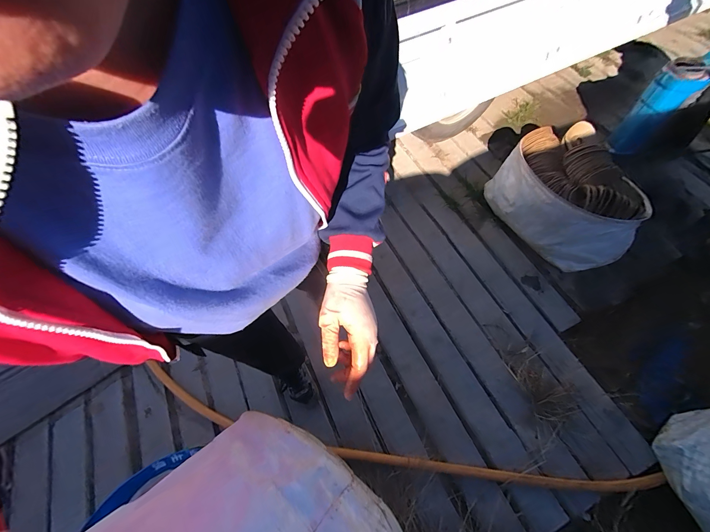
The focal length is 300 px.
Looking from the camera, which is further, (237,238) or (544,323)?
(544,323)

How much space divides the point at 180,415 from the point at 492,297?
54.11 inches

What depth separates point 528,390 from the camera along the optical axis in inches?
45.02

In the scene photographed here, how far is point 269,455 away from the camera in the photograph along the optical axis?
0.380 metres

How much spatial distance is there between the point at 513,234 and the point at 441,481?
1.099 meters

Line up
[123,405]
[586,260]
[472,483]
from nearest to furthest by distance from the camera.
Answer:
1. [472,483]
2. [123,405]
3. [586,260]

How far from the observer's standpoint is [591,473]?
1.028m

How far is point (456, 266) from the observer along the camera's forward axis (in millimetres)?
1435

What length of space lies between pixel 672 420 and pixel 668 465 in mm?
164

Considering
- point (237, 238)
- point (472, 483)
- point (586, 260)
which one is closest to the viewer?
point (237, 238)

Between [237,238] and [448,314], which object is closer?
[237,238]

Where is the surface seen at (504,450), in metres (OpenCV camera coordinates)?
(0.531, 0.654, 1.062)

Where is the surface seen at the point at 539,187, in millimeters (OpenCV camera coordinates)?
(751, -320, 1221)

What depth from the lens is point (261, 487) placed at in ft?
1.119

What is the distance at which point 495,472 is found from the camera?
102.6cm

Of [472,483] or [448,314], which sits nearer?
[472,483]

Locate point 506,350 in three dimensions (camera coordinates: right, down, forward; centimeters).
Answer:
(61.7, 34.6, 122.1)

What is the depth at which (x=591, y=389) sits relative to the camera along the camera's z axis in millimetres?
1163

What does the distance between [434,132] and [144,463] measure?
1.968 metres

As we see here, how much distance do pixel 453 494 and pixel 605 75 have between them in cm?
254.7

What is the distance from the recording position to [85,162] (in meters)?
0.133

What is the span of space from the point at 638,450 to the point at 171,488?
57.78 inches

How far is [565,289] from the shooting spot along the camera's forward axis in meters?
1.362
